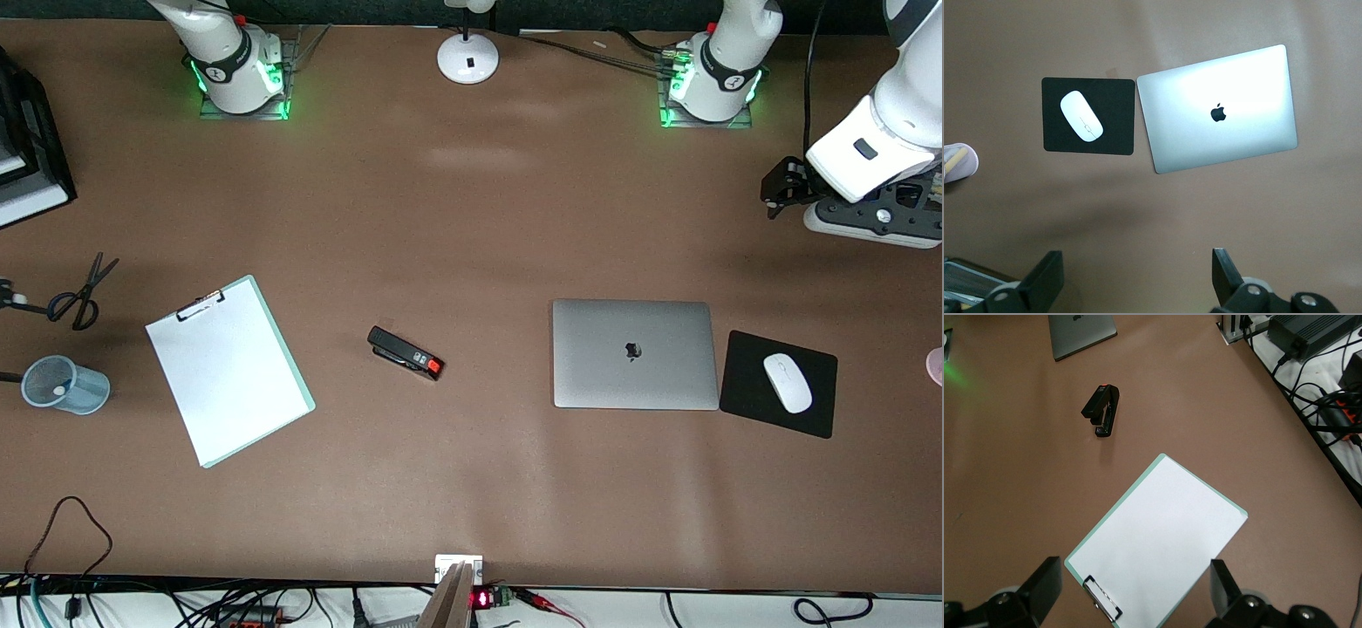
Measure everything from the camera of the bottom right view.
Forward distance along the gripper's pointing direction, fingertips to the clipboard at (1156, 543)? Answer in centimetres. 30.6
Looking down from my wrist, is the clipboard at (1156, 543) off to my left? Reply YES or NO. NO
